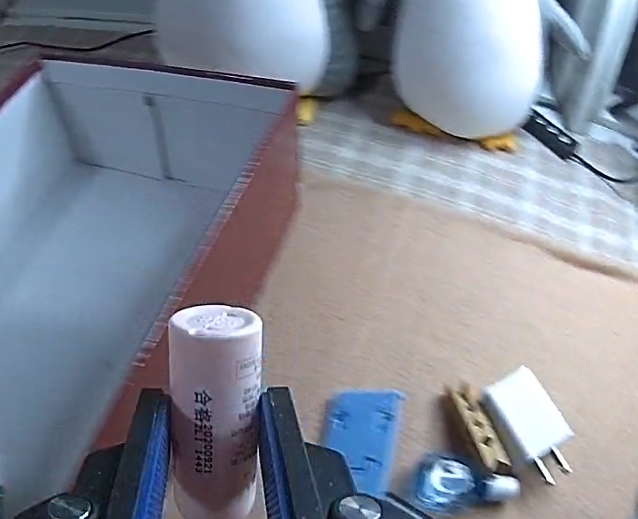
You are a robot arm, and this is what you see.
**Question:** Please tell me the depth of the pale pink bottle seen at column 216, row 411 as seen from the camera.
A: 28.1 centimetres
B: 6.5 centimetres
C: 17.3 centimetres
D: 10.6 centimetres
**Answer:** D

**Question:** So how far away from us is the spot at pixel column 41, row 125 in this picture?
A: 34.6 centimetres
B: 53.1 centimetres
C: 81.6 centimetres
D: 22.5 centimetres
**Answer:** A

**Question:** how far between the spot at pixel column 220, row 188 and the pale pink bottle seen at column 216, row 411
A: 18.0 centimetres
B: 28.8 centimetres
C: 11.2 centimetres
**Answer:** B

**Question:** How far does the camera sit from the spot at pixel column 520, row 320?
A: 32.8 centimetres
B: 10.8 centimetres
C: 6.2 centimetres
D: 18.8 centimetres
**Answer:** A

**Question:** Which sits in front relative to the camera, the spot at pixel column 580, row 158 or the spot at pixel column 133, row 149?
A: the spot at pixel column 133, row 149
B: the spot at pixel column 580, row 158
**Answer:** A

**Question:** i need the depth for the spot at pixel column 528, row 234
A: 12.8 centimetres
B: 37.2 centimetres
C: 18.3 centimetres
D: 26.1 centimetres
**Answer:** B

**Question:** Measure the straight-line distance from the spot at pixel column 112, row 199 to the spot at pixel column 41, row 125.
A: 7.6 centimetres
B: 13.0 centimetres
**Answer:** A

